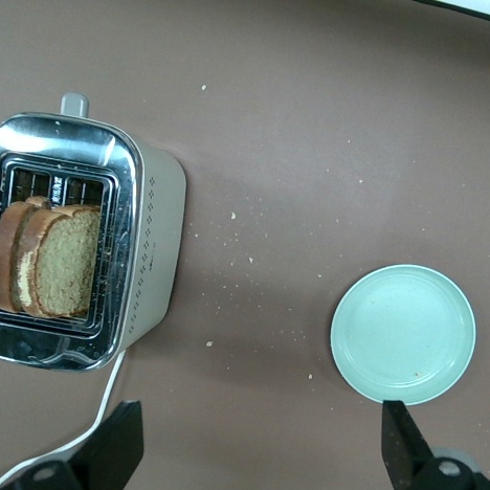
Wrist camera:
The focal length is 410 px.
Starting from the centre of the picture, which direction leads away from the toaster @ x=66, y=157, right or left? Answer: right
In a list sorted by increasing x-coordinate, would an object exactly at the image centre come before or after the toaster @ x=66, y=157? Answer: after
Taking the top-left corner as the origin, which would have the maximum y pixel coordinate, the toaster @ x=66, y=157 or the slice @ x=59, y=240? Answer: the slice
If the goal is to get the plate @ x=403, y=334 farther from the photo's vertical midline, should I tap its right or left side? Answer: left
